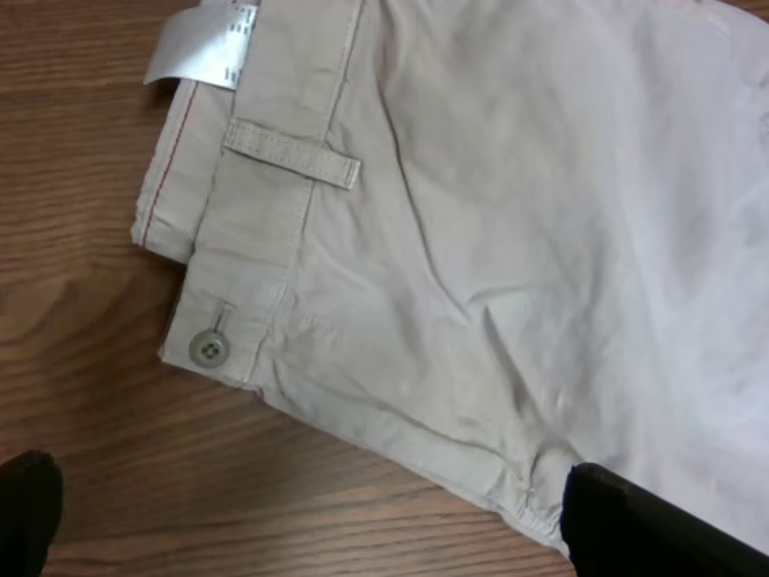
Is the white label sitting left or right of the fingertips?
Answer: left
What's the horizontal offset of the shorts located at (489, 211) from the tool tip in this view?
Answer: right by 3.4 in
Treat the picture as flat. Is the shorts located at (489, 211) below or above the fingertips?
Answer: above
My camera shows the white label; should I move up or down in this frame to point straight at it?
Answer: up
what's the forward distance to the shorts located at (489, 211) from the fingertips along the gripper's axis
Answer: 7.1 in
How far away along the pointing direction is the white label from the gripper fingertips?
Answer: 7.6 in
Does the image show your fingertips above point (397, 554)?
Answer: yes
